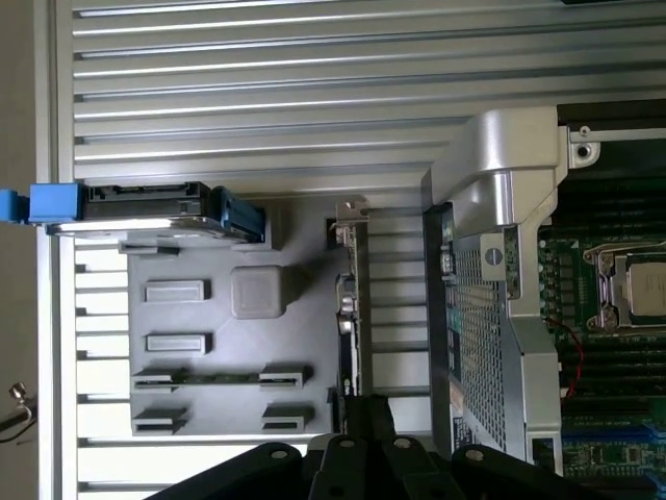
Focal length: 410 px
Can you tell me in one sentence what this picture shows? It shows a workbench seen from above, with computer parts held in a grey fixture beside an open computer chassis, and my black gripper at the bottom edge.
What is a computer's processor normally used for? Running programs and processing data.
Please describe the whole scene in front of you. I'm looking down at a slatted metal work surface with a grey fixture on it that holds several parts, including a drive-like part with blue ends and an upright card. To the right is an open computer chassis with a green circuit board and a silver metal housing. My black gripper fingers reach in from the bottom of the view.
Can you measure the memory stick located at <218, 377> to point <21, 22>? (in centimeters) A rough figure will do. 39
